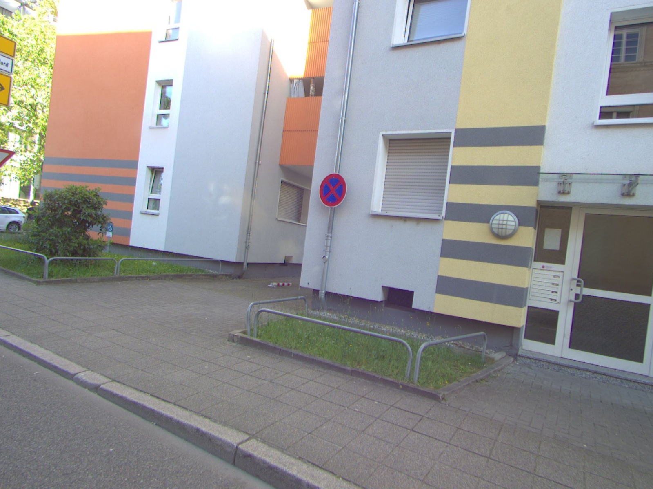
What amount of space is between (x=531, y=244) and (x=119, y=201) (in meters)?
13.4

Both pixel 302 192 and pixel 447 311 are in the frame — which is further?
pixel 302 192

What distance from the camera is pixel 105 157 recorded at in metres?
14.7

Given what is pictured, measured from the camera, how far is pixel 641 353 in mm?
5212

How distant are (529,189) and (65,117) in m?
16.9

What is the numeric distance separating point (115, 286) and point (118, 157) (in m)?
7.34

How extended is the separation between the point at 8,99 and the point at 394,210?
1006 cm

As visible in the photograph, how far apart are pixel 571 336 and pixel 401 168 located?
363 cm

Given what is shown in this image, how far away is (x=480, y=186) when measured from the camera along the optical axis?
6020 millimetres

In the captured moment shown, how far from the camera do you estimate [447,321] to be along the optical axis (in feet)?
20.7

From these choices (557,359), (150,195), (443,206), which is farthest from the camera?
(150,195)

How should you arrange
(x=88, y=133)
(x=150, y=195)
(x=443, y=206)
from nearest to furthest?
(x=443, y=206) < (x=150, y=195) < (x=88, y=133)

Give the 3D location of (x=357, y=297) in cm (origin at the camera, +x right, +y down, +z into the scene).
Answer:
(54, 88, 694)

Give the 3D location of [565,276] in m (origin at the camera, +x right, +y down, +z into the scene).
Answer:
(3.47, 0.44, 5.76)

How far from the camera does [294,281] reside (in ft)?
44.8

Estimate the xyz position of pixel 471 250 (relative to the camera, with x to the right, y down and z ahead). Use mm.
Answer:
(2189, 92, 6000)

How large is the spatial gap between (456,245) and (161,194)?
1042cm

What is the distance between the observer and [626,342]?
5300 mm

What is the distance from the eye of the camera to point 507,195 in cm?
583

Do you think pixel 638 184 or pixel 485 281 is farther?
pixel 485 281

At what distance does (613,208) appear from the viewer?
551 centimetres

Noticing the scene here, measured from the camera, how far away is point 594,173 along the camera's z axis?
17.5 feet

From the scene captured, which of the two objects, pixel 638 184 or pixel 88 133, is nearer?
pixel 638 184
